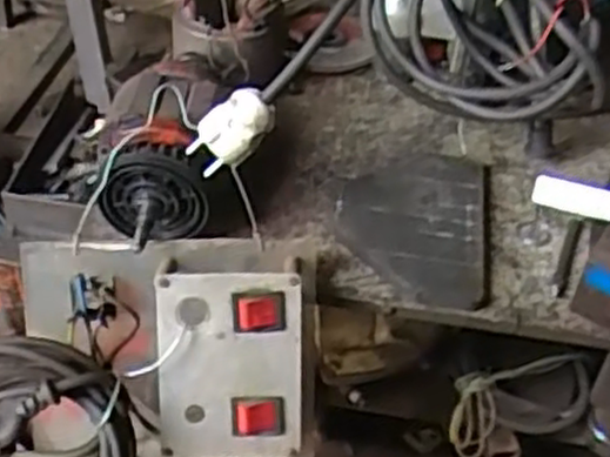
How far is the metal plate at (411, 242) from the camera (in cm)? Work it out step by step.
Endpoints: (334, 231), (489, 231)
Actual size ≈ 10.9 cm
Apparent size = 489 - 334 = 155 px
Focal length ≈ 890 px
Depth = focal length · actual size / apparent size = 890 · 10.9 / 155 = 62.6 cm
